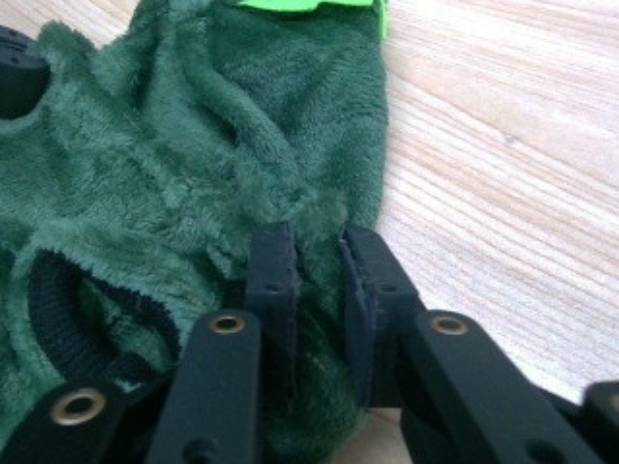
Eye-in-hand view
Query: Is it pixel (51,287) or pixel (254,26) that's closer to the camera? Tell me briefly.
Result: Pixel (51,287), it seems.
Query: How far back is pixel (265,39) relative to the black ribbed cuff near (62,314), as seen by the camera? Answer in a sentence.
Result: Pixel (265,39) is farther by 29 mm.
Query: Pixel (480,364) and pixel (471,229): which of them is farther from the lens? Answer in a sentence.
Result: Pixel (471,229) is the farther one.
